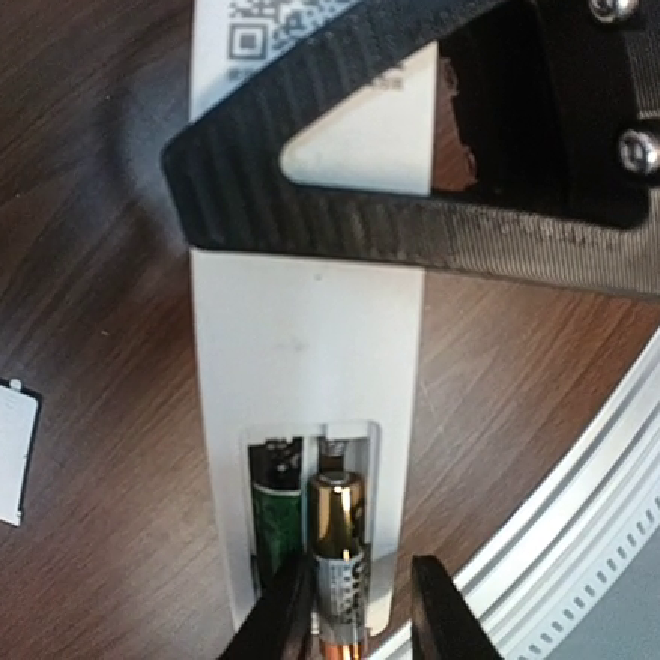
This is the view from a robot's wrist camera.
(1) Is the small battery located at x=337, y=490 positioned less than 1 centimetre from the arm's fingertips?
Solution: no
